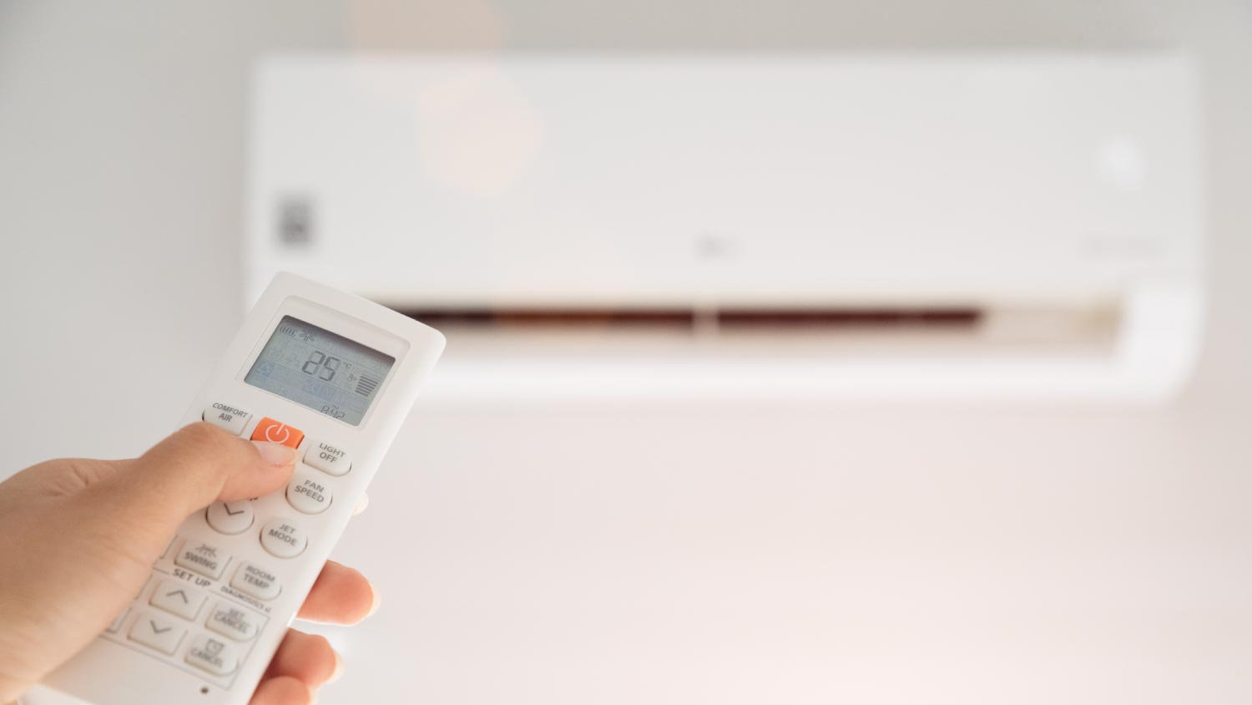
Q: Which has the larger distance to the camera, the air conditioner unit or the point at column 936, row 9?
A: the point at column 936, row 9
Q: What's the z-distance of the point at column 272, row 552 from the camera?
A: 26.4 inches
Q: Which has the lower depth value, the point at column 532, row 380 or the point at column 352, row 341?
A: the point at column 352, row 341
